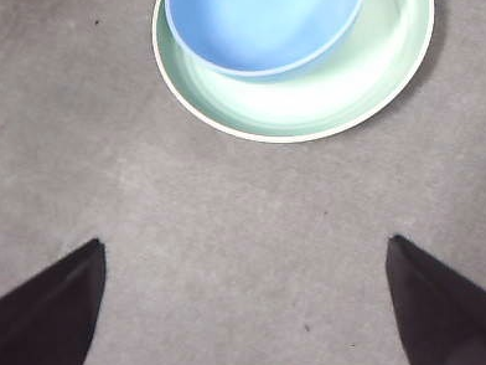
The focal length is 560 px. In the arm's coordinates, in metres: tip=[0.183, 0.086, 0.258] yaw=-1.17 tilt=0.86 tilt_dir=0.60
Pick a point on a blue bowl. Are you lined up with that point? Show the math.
Blue bowl: pixel (258, 5)
Going straight down, the gripper lands at: (333, 349)
Offset right in the image ~ -0.040 m
Offset up in the image ~ 0.242 m
Image right, in the arm's axes = (cos(yaw), sin(yaw)) = (cos(-1.17), sin(-1.17)) = (0.390, -0.921)
Image up, in the arm's axes = (-sin(yaw), cos(yaw)) = (0.921, 0.390)
Move = offset right * image right + offset up * image up = -0.040 * (0.390, -0.921) + 0.242 * (0.921, 0.390) = (0.207, 0.131) m
Goal = tip + move = (0.183, 0.086) + (0.207, 0.131) = (0.390, 0.217) m
Distance to move = sqrt(0.207**2 + 0.131**2) = 0.245 m
Lined up (within 0.02 m)? 0.245 >= 0.02, so no
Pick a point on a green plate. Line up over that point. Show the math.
Green plate: pixel (322, 98)
Going straight down, the gripper lands at: (333, 349)
Offset right in the image ~ 0.004 m
Offset up in the image ~ 0.161 m
Image right, in the arm's axes = (cos(yaw), sin(yaw)) = (cos(-1.17), sin(-1.17)) = (0.390, -0.921)
Image up, in the arm's axes = (-sin(yaw), cos(yaw)) = (0.921, 0.390)
Move = offset right * image right + offset up * image up = 0.004 * (0.390, -0.921) + 0.161 * (0.921, 0.390) = (0.150, 0.059) m
Goal = tip + move = (0.183, 0.086) + (0.150, 0.059) = (0.333, 0.145) m
Distance to move = sqrt(0.150**2 + 0.059**2) = 0.161 m
Already lined up (within 0.02 m)? 0.161 >= 0.02, so no
